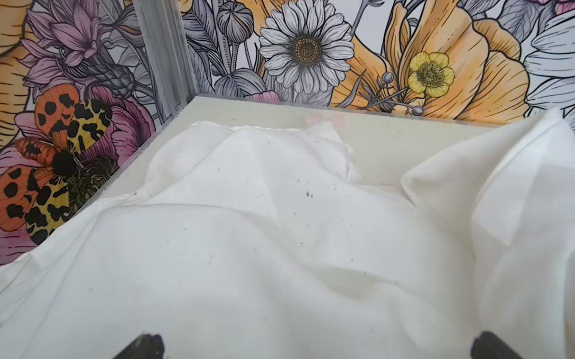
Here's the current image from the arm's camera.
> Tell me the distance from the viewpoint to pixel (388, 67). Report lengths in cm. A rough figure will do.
41 centimeters
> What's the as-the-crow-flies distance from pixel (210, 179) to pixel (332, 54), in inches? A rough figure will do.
11 inches
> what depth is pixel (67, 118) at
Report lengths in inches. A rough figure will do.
14 inches
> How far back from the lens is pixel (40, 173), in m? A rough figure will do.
0.33 meters
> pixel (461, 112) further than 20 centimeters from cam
Yes
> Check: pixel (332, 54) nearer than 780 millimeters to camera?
Yes
